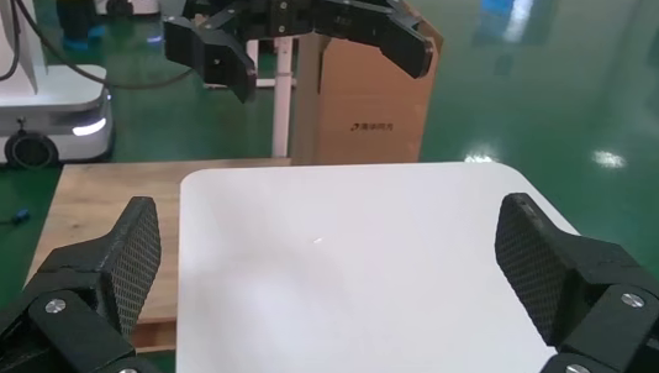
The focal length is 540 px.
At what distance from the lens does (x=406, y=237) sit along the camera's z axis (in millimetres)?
753

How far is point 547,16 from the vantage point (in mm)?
3899

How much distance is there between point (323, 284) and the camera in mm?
671

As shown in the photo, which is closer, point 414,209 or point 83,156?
point 414,209

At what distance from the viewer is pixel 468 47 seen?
3403 millimetres

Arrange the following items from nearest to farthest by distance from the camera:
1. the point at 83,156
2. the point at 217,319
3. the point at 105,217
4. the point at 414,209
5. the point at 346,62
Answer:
the point at 217,319 < the point at 414,209 < the point at 346,62 < the point at 105,217 < the point at 83,156

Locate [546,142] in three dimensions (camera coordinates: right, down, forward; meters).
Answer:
(0.970, -0.197, 2.474)

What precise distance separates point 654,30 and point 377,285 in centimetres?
389.9

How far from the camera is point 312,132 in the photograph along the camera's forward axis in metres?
1.295

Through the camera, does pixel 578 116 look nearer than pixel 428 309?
No

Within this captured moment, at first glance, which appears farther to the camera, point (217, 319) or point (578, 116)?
point (578, 116)

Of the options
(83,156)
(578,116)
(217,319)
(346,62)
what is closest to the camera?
(217,319)

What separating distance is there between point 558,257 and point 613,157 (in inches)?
101.37

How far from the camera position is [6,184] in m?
1.918

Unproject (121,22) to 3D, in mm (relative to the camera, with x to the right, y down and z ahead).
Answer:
(-1417, -1113, 3565)

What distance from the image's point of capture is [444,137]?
249.3cm

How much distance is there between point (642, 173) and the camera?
2.301m

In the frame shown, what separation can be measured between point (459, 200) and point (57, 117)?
5.787 feet

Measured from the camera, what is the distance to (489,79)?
3020 millimetres

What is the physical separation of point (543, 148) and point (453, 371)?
205.7cm

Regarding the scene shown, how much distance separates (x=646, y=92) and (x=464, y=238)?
270.0 centimetres

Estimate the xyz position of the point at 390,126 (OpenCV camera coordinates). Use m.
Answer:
(0.143, -0.142, 1.287)

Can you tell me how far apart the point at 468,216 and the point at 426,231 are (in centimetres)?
7.6
